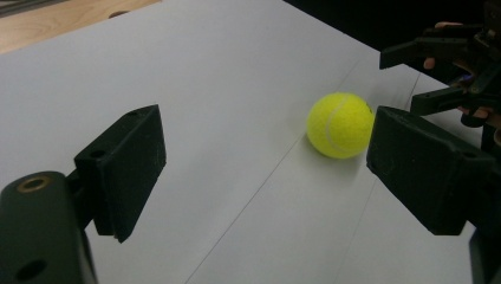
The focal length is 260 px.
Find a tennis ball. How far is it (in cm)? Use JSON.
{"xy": [339, 122], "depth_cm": 23.4}
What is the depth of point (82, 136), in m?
0.229
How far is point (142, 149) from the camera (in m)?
0.083
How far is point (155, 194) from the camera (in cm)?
21.2
